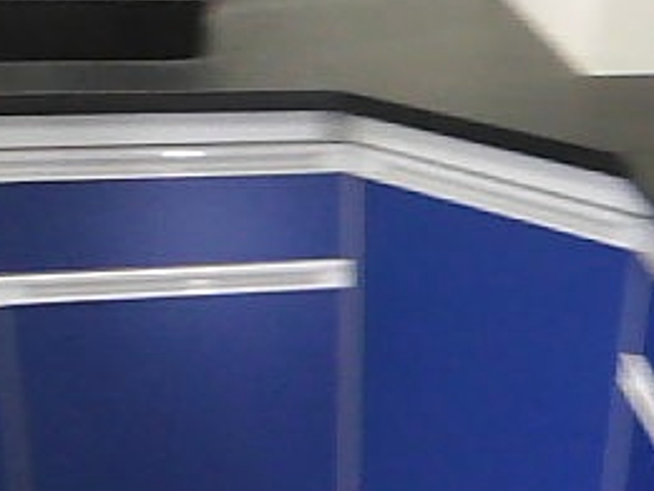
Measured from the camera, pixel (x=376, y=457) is 154 cm away.
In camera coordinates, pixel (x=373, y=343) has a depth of 148 cm.
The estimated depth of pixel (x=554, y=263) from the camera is 125 cm.
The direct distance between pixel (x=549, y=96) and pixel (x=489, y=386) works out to 32 cm.
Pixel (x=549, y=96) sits 133 cm from the camera.
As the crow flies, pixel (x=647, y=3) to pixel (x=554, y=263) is 33 cm.
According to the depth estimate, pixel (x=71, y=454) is 155 cm from the camera.
